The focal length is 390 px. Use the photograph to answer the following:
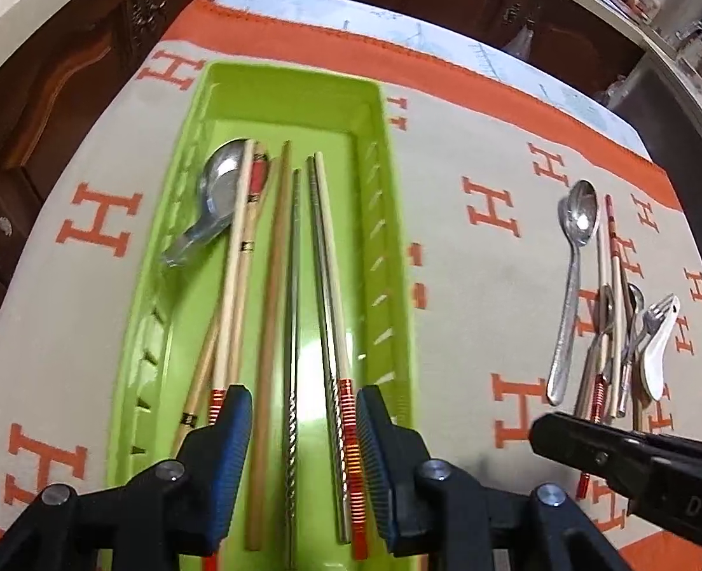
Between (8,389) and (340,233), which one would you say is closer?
(8,389)

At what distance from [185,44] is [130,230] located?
0.195 metres

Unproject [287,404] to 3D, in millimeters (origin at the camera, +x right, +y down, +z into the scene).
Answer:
(-30, 57, 180)

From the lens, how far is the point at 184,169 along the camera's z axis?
0.189m

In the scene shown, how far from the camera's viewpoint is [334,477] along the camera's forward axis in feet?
0.561

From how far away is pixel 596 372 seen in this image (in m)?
0.243

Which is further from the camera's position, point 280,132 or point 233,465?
point 280,132

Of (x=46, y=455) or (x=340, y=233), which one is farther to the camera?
(x=340, y=233)

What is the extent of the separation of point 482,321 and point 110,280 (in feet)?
0.715

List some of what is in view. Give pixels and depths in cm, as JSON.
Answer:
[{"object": "metal spoon", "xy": [220, 195], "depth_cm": 20.8}, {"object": "lime-green tray", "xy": [290, 74], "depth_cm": 23.0}, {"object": "orange-and-cream cloth", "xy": [475, 284], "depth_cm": 24.5}]

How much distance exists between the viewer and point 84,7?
0.253 metres

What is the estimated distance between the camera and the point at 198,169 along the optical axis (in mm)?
213

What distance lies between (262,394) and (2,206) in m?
0.288

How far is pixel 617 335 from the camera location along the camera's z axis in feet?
0.833

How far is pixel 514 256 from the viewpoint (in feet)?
0.872

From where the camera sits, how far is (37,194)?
0.285m

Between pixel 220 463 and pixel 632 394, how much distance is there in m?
0.313

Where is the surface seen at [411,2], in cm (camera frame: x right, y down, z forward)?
(16.2, -65.5, 73.6)
